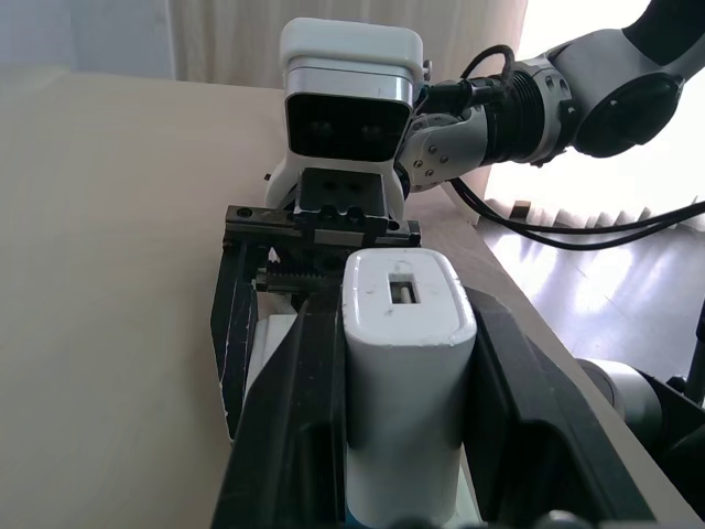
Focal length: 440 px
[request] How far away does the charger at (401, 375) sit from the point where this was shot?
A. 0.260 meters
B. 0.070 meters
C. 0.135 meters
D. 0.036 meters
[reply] B
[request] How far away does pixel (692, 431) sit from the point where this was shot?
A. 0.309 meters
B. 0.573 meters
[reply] A
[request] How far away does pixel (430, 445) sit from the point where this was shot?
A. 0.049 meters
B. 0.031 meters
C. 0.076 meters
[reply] C
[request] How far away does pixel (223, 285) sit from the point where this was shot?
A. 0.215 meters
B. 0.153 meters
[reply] B
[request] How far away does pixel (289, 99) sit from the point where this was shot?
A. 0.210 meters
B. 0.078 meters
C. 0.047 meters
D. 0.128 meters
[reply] D
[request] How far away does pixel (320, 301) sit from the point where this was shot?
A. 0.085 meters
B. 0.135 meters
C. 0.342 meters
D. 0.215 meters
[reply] A
